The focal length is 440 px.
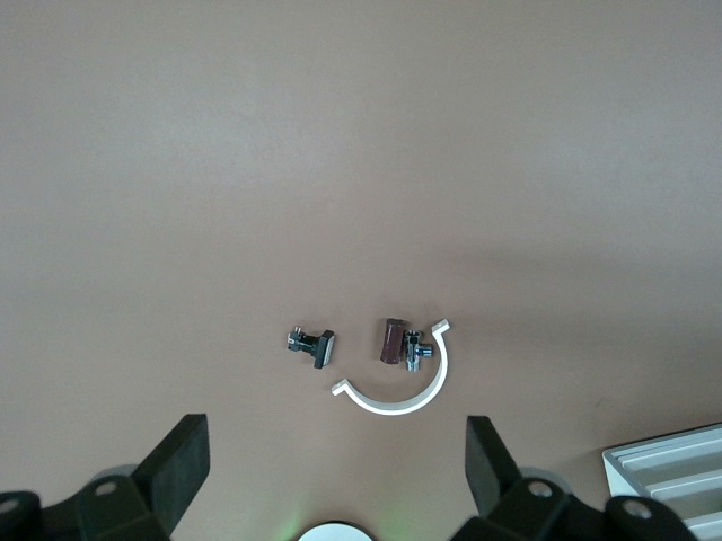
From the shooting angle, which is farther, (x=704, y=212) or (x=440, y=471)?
(x=440, y=471)

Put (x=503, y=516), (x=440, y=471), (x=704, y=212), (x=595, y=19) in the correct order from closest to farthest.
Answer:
(x=503, y=516) < (x=595, y=19) < (x=704, y=212) < (x=440, y=471)

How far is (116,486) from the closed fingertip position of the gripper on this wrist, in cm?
7.8

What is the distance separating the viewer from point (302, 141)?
1.959 feet

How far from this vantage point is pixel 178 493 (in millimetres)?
128

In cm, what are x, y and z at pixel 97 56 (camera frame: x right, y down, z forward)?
(-35.9, -29.4, 58.3)

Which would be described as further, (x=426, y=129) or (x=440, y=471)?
(x=440, y=471)

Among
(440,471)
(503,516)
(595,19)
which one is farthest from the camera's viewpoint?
(440,471)

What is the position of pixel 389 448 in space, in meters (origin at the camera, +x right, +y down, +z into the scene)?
(0.040, 0.272, 0.686)

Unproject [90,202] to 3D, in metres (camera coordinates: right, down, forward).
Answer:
(-0.393, -0.105, 0.622)

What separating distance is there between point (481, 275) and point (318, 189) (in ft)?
0.855

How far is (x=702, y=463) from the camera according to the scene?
630 millimetres

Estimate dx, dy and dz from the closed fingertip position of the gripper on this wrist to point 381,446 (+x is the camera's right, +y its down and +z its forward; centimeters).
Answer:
(3.8, 20.8, 52.2)

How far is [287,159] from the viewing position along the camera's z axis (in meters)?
0.603

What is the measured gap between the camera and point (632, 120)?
1.898ft

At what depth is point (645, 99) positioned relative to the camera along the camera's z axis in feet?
1.880

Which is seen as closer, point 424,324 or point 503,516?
point 503,516

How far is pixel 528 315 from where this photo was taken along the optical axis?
2.088 ft

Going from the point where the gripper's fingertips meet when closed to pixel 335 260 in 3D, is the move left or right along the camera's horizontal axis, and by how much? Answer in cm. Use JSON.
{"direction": "left", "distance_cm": 3.1}

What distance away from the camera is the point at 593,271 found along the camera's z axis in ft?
2.037

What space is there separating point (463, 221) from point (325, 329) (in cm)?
25.3

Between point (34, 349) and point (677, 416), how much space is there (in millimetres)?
994

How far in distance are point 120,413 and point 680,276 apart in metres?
0.870

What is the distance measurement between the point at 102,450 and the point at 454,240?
2.129 feet

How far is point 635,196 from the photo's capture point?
1.964 feet

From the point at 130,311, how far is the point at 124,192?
177mm

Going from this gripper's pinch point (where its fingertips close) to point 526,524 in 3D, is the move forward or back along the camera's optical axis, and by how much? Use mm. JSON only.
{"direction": "back", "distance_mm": 73}
